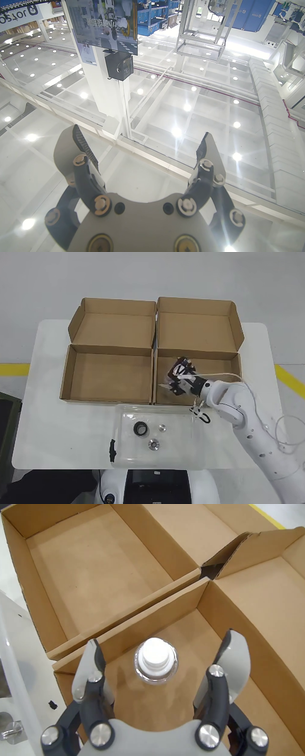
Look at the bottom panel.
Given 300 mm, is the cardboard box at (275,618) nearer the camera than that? Yes
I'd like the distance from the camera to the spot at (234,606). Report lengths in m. Maybe 0.165 m.
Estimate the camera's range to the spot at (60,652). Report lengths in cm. The depth is 15.8 cm.
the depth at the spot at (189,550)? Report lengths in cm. Estimated at 19.4 cm.
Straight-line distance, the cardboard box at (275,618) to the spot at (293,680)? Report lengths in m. It's about 0.075 m.
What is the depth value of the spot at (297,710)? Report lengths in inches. Estimated at 5.7 in.
